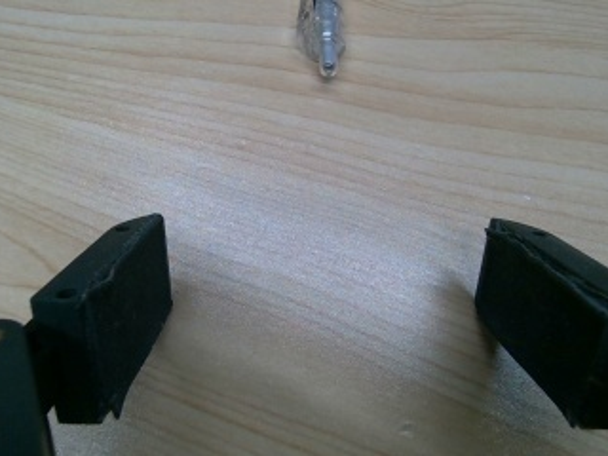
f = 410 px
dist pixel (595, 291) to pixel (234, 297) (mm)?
The distance is about 72 millimetres.
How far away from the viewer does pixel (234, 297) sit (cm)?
Close to 10.1 centimetres.
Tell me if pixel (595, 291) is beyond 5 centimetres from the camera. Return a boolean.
true
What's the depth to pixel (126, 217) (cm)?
It's roughly 11.0 centimetres from the lens.
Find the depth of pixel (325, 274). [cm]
Roughly 10.5 centimetres.
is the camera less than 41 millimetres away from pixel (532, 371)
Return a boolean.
false
